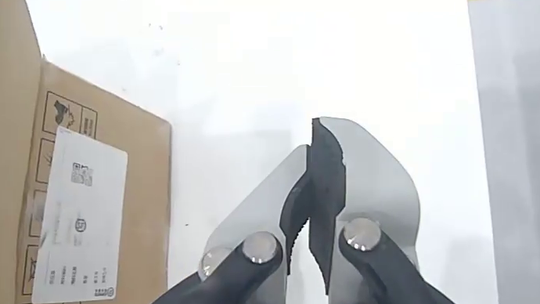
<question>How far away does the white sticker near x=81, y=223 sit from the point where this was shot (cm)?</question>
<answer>about 29.4 cm</answer>
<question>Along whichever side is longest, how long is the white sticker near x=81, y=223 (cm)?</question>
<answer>about 12.7 cm</answer>
